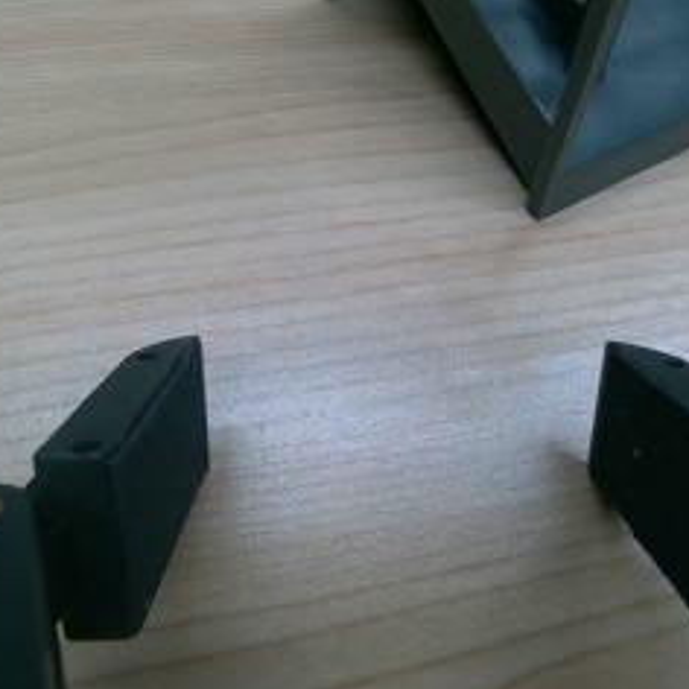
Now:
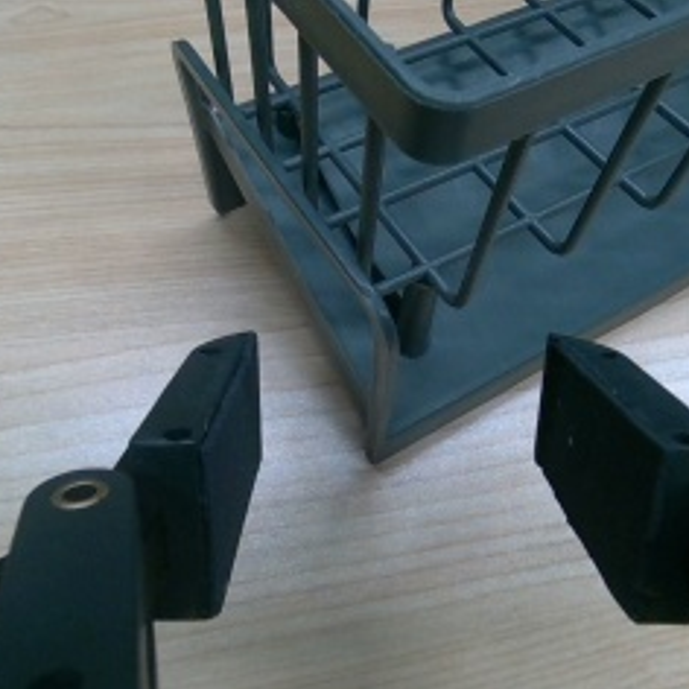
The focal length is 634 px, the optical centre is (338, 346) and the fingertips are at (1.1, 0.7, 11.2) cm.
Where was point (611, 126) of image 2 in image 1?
out of view
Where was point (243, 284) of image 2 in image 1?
[363, 57]
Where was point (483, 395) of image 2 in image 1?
[667, 139]
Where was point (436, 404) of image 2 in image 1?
[624, 136]
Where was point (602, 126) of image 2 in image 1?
out of view
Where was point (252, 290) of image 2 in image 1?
[374, 62]
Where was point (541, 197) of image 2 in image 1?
out of view
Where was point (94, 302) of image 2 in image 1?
[195, 73]
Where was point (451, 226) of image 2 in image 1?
out of view
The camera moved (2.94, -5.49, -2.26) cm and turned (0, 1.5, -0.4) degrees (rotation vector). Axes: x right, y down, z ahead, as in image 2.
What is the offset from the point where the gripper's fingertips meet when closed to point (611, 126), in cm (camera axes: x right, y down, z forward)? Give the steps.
In image 1: out of view, so can't triangulate
Estimated depth ~ 17.8 cm
Right of the camera = (x - centre x) * depth / focal length = (611 - 338) * 17.8 / 634 = 7.7 cm
Down from the camera = (y - centre y) * depth / focal length = (126 - 346) * 17.8 / 634 = -6.2 cm
From the fingertips = (right, down, depth) - fingertips = (7.7, -6.2, 17.8) - (1.1, 0.7, 11.2) = (6.6, -6.9, 6.6) cm
Between the fingers? no
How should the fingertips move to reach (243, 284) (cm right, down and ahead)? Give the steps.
In image 1: (363, 57)
Lens distortion: small
Without the rotation = (363, 57) rotated by (0, -1.5, 0.4) degrees = (348, 57)
Parallax in y = 57 - 284 = -227 px
Pixels from centre = 57 - 346 = -289 px
Depth = (focal length * move down - pixels from centre * move ahead) / parallax = (634 * (-5.49) - (-289) * (-2.26)) / (-227) = (-3480.66 - 653.14) / (-227) = -4133.8 / (-227) = 18.2 cm
Right of the camera = (x - centre x) * depth / focal length = (243 - 338) * 18.2 / 634 = -2.7 cm
Down from the camera = (y - centre y) * depth / focal length = (284 - 346) * 18.2 / 634 = -1.8 cm
From the fingertips = (right, down, depth) - fingertips = (-2.7, -1.8, 18.2) - (1.1, 0.7, 11.2) = (-3.8, -2.5, 7.0) cm
Between the fingers? no
